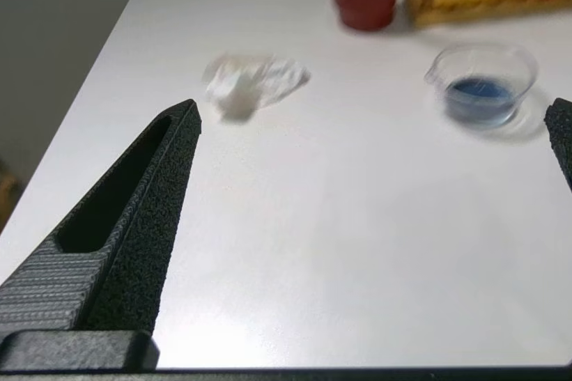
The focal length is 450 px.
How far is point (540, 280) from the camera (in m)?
0.29
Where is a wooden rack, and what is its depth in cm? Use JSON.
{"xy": [448, 2], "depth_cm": 53.0}
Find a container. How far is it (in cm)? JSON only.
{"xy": [482, 73], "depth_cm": 45.3}
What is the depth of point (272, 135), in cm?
42.1
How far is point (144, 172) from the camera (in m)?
0.09
